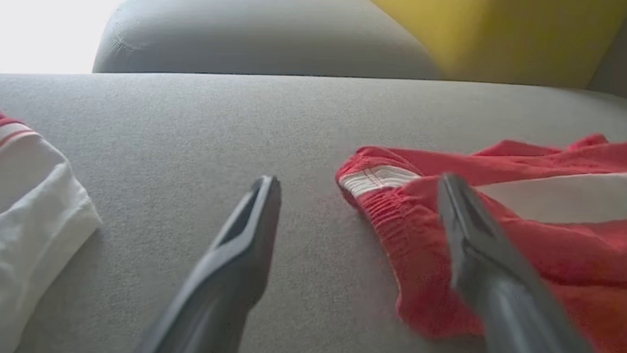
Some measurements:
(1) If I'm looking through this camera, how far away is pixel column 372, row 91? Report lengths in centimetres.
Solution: about 44 cm
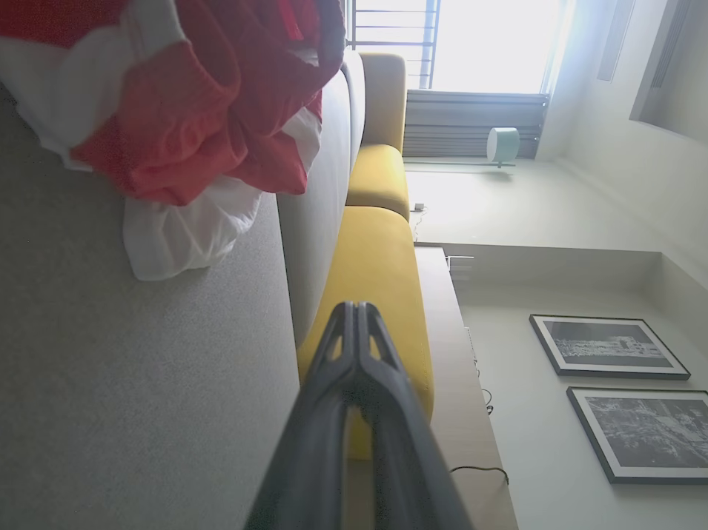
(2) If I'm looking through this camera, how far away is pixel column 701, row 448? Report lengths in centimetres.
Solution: about 131 cm
